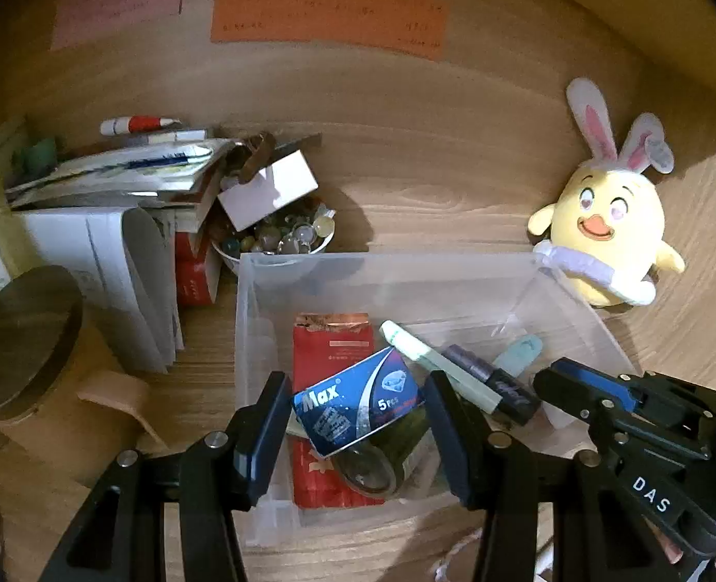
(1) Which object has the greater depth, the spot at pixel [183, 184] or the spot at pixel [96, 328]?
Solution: The spot at pixel [183, 184].
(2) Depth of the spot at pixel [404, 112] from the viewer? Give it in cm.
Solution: Approx. 27.1cm.
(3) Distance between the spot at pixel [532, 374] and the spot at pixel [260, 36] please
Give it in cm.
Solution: Approx. 37.4cm.
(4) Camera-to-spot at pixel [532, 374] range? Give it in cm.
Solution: Approx. 23.9cm.
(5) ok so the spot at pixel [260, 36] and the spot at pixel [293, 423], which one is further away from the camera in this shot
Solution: The spot at pixel [260, 36].
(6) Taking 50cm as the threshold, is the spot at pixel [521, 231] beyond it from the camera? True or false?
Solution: False.
